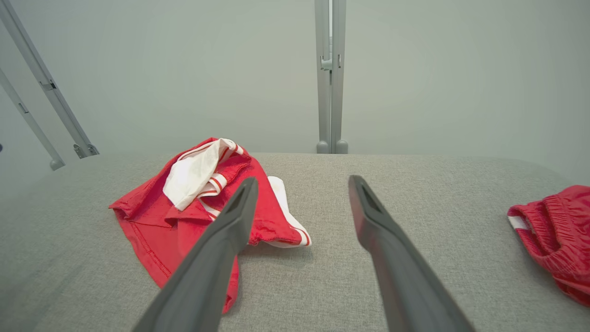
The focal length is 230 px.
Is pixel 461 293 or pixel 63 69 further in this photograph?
pixel 63 69

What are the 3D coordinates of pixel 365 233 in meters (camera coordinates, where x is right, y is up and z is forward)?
(0.027, -0.026, 0.086)

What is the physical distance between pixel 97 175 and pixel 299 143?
1.673 ft

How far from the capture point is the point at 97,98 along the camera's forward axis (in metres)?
0.76

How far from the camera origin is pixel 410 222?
268 millimetres

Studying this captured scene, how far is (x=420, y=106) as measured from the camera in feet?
2.02

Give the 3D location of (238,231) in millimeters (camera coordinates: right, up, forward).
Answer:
(-21, -25, 85)

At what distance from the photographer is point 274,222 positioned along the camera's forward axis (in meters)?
0.22

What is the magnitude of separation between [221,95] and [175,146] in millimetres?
285

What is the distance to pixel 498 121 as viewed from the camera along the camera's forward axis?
1.947ft

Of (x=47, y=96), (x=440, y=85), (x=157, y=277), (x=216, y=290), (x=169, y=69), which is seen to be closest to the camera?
(x=216, y=290)

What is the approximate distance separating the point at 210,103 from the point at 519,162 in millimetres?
749

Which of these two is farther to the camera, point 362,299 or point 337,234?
point 337,234

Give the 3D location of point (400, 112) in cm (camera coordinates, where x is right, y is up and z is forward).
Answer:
(29.7, 14.9, 63.4)

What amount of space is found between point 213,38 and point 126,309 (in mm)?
627

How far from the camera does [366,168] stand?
14.61 inches

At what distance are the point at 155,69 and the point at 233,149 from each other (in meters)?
0.59

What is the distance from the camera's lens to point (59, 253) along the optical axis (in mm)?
270

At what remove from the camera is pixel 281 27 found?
1.869 ft

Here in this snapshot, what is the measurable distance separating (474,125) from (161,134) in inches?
38.75

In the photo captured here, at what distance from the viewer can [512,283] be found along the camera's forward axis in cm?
20.2

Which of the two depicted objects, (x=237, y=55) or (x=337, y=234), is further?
(x=237, y=55)

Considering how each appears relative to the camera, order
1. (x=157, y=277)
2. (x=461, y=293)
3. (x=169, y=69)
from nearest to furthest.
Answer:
(x=461, y=293) < (x=157, y=277) < (x=169, y=69)
